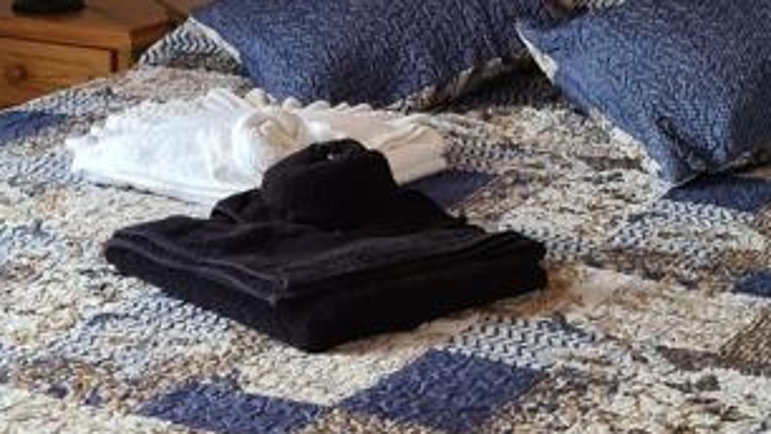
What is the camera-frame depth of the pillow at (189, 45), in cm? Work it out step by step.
Opposite edges: (139, 59), (241, 67)
Physical size across the view: about 17.2 cm
Size in pixels = sqrt((241 - 139)^2 + (67 - 59)^2) = 102 px
Focal length: about 1970 px
Distance from the camera = focal length * physical size / size in pixels = 1970 * 17.2 / 102 = 332.2 cm
